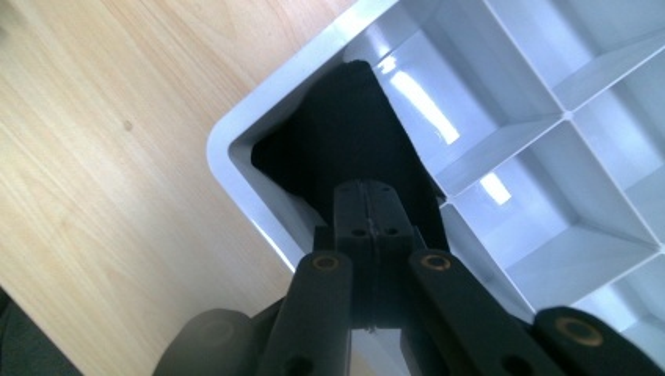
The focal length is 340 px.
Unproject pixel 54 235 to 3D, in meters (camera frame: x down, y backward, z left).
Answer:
(0.033, -0.229, 0.188)

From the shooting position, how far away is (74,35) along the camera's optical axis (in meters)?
0.21

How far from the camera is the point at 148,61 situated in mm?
206

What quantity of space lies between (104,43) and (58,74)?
37mm

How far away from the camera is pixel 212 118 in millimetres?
208

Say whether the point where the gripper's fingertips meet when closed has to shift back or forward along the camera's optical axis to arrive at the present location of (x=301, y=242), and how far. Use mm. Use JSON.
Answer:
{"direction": "forward", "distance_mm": 24}

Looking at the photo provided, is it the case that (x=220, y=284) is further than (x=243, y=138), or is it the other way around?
(x=220, y=284)

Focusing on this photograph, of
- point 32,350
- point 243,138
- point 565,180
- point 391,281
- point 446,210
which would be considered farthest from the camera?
point 32,350

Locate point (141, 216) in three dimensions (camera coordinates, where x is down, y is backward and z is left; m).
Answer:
(0.019, -0.222, 0.124)

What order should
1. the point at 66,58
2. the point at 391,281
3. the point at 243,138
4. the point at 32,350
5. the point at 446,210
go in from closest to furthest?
the point at 391,281 → the point at 243,138 → the point at 446,210 → the point at 66,58 → the point at 32,350

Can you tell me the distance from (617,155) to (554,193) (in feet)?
0.13

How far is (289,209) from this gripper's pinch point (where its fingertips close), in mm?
48

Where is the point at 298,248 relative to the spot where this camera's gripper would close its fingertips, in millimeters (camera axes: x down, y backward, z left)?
(17, -18, 22)

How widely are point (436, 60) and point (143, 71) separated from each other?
0.17 m

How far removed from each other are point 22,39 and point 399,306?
0.27 metres

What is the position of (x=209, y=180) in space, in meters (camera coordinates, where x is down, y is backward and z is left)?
(-0.004, -0.215, 0.077)

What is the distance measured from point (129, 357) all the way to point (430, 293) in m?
0.26

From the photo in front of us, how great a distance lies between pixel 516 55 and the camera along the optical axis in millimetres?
143

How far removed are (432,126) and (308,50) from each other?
102 mm

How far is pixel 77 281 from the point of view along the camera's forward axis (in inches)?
9.18

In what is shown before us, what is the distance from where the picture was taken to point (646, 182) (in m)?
0.19

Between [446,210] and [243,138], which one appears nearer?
[243,138]

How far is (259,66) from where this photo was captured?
201mm

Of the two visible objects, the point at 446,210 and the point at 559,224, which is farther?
the point at 559,224

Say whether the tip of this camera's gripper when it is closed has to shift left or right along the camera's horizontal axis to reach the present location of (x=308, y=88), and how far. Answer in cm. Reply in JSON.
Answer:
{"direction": "left", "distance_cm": 1.9}

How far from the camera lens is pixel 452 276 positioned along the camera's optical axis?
0.216 ft

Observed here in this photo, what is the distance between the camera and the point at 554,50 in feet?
0.61
